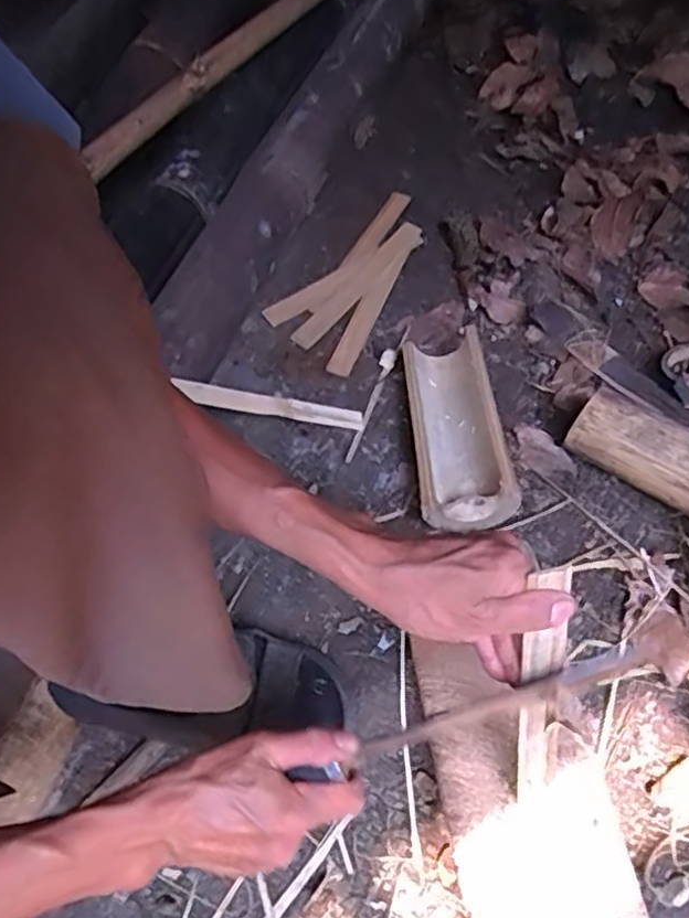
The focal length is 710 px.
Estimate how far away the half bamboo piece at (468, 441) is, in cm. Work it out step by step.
Endpoints: (408, 340), (454, 532)
Physical size ≈ 20.0 cm
Size in the image = √((454 − 408)² + (532 − 340)²) = 197 px
Depth = focal length × physical size ÷ size in the image = 710 × 20.0 ÷ 197 = 72.1 cm
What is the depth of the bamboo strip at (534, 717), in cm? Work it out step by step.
Endpoints: (550, 569), (536, 789)
Physical size ≈ 13.9 cm
Size in the image = √((550 − 536)² + (789 − 569)²) = 220 px
Depth = focal length × physical size ÷ size in the image = 710 × 13.9 ÷ 220 = 44.9 cm
